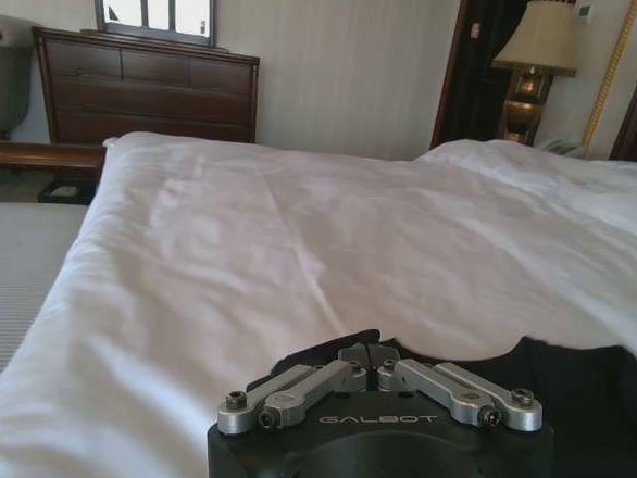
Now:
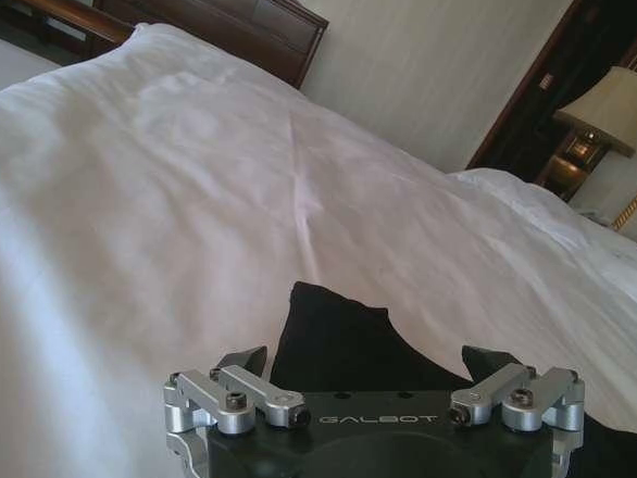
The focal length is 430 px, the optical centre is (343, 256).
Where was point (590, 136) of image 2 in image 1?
[532, 72]
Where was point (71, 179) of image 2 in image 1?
[157, 326]
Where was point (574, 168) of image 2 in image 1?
[528, 106]
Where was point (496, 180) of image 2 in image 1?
[459, 152]
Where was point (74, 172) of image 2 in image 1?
[155, 319]
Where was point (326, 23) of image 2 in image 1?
[257, 59]
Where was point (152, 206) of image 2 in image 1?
[213, 321]
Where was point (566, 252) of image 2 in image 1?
[537, 200]
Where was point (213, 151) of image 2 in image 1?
[228, 252]
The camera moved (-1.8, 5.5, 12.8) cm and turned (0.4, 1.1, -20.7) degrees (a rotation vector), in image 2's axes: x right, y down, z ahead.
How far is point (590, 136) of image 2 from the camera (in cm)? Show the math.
In image 1: (532, 72)
Lens distortion: small
With the camera's turn undone = (532, 72) rotated by (-0.4, -1.1, 20.7) degrees = (573, 153)
Parallax in x = 573 - 590 = -17 px
Pixels from centre = 573 - 343 = 230 px
Depth = (focal length * move right - pixels from centre * move ahead) / parallax = (430 * (-1.8) - 230 * 12.8) / (-17) = (-774 - 2944) / (-17) = -3718 / (-17) = 218.7 cm
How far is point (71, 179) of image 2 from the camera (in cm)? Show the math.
In image 1: (157, 326)
Lens distortion: small
With the camera's turn undone = (157, 326) rotated by (-0.4, -1.1, 20.7) degrees = (134, 257)
Parallax in y = 257 - 179 = 78 px
Pixels from centre = 257 - 256 = 1 px
Depth = (focal length * move down - pixels from centre * move ahead) / parallax = (430 * 5.5 - 1 * 12.8) / 78 = (2365 - 12.8) / 78 = 2352.2 / 78 = 30.2 cm
